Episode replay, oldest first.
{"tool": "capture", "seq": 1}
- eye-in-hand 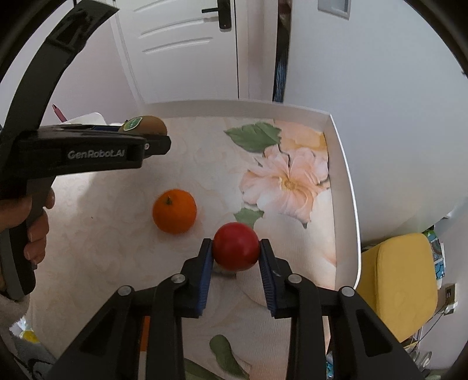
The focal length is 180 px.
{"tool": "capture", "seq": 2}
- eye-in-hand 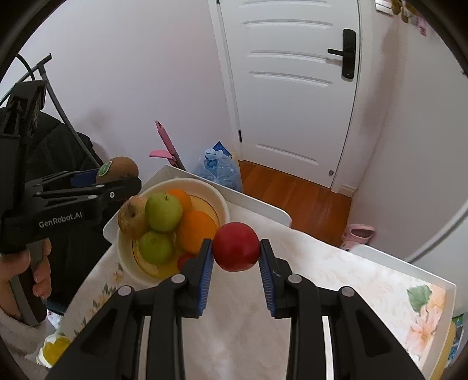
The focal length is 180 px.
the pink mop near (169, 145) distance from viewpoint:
48 cm
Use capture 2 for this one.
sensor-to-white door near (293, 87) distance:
83 cm
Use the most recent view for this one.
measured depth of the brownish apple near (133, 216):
25 cm
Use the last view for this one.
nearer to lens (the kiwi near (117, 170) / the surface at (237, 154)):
the kiwi near (117, 170)
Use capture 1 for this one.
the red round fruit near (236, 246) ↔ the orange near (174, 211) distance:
6 cm
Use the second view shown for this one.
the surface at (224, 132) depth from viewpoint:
124 cm
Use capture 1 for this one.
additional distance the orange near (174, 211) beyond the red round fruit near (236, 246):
3 cm
